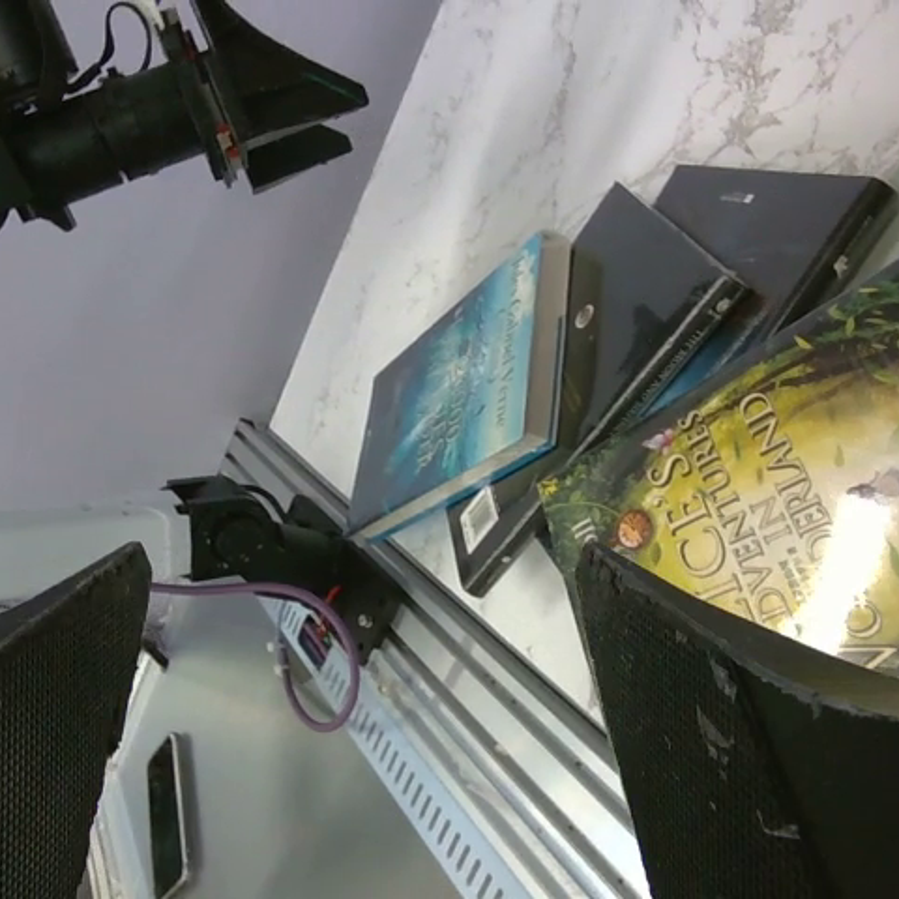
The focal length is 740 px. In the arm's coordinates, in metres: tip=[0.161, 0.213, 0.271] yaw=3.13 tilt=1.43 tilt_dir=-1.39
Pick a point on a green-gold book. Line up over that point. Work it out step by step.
Green-gold book: pixel (795, 469)
Spot straight below the gripper: (893, 675)
Error right in the picture ~ 0.018 m, after correcting for the viewing angle (in raw pixels, the point is left of the landing spot)
Error up in the picture ~ 0.060 m
Picture right, in the arm's axes = (cos(yaw), sin(yaw)) = (cos(3.13), sin(3.13)) = (-1.000, 0.012)
Picture up, in the arm's axes = (-sin(yaw), cos(yaw)) = (-0.012, -1.000)
Move = error right * picture right + error up * picture up = 0.018 * (-1.000, 0.012) + 0.060 * (-0.012, -1.000) = (-0.019, -0.060) m
Goal = tip + move = (0.161, 0.213) + (-0.019, -0.060) = (0.142, 0.153) m
Length of the move = sqrt((-0.019)**2 + (-0.060)**2) = 0.063 m
Lined up to begin with (within 0.02 m)? 0.063 >= 0.02, so no
